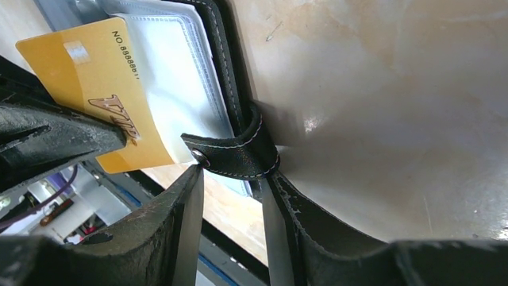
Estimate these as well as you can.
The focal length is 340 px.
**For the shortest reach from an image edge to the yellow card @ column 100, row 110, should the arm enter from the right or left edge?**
Left

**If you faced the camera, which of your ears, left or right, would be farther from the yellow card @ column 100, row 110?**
Left

